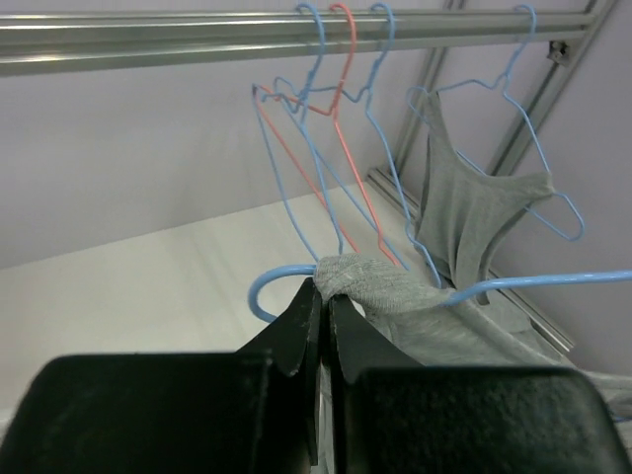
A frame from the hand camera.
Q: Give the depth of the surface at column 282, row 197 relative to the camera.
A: 91.0 centimeters.
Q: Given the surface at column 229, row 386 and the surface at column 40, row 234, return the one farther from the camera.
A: The surface at column 40, row 234.
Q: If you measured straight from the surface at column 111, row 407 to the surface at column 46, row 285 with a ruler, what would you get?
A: 79.5 centimeters.
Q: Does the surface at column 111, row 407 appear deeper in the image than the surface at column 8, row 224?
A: No.
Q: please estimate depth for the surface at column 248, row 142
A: 76.6 centimeters.
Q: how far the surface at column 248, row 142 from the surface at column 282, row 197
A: 18.0 centimeters.
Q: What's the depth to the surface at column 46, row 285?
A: 67.3 centimeters.
